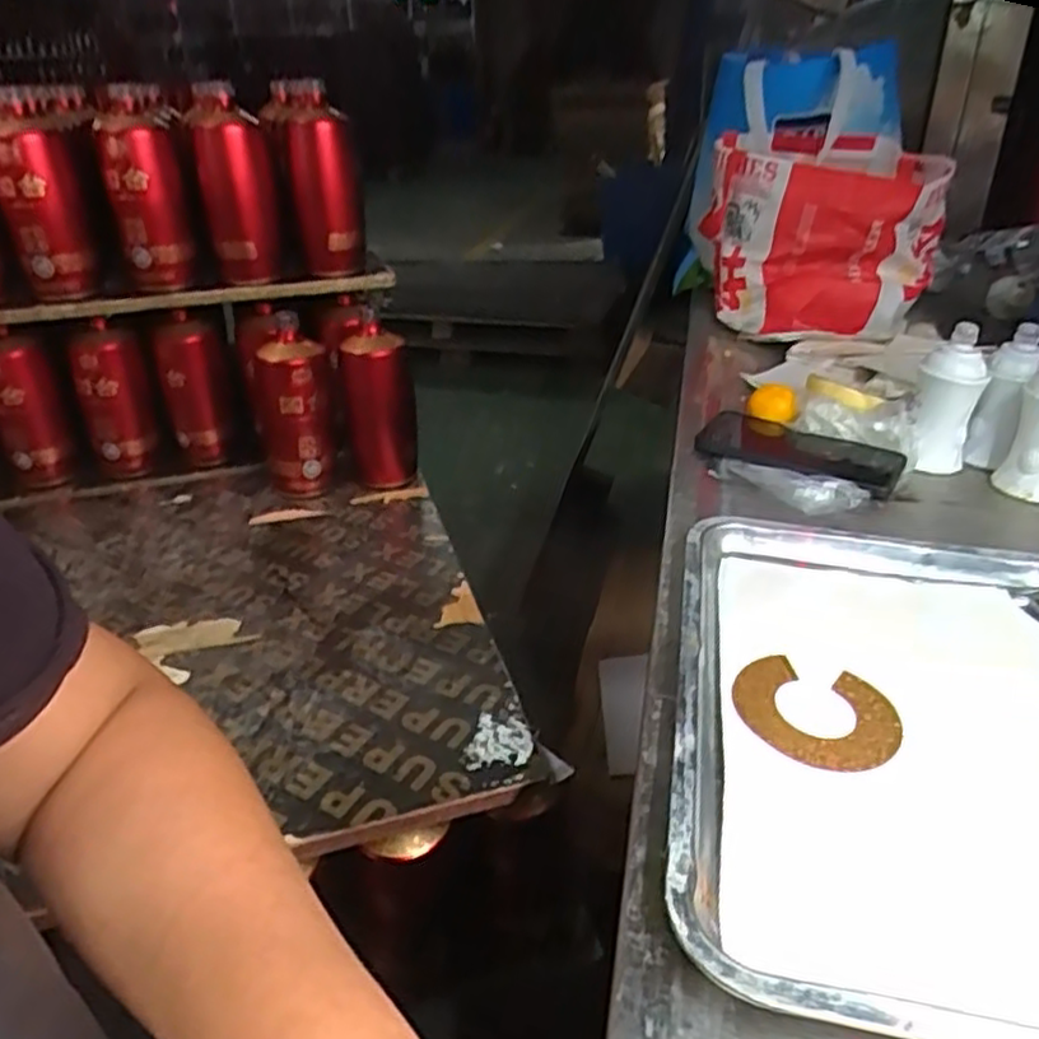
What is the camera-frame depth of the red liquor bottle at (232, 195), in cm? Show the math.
Edge pixels: (214, 80), (258, 284)
Actual size across the view ≈ 23.9 cm
Size in pixels = √((258 − 214)² + (284 − 80)²) = 209 px
Focal length ≈ 820 px
Depth = focal length × actual size ÷ size in pixels = 820 × 23.9 ÷ 209 = 93.8 cm
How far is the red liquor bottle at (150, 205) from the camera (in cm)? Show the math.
Edge pixels: (129, 119), (164, 291)
Actual size across the view ≈ 19.7 cm
Size in pixels = √((164 − 129)² + (291 − 119)²) = 176 px
Depth = focal length × actual size ÷ size in pixels = 820 × 19.7 ÷ 176 = 91.8 cm
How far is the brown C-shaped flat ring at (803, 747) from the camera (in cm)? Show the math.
Edge pixels: (731, 694), (902, 739)
Actual size across the view ≈ 9.2 cm
Size in pixels = √((902 − 731)² + (739 − 694)²) = 177 px
Depth = focal length × actual size ÷ size in pixels = 820 × 9.2 ÷ 177 = 42.6 cm
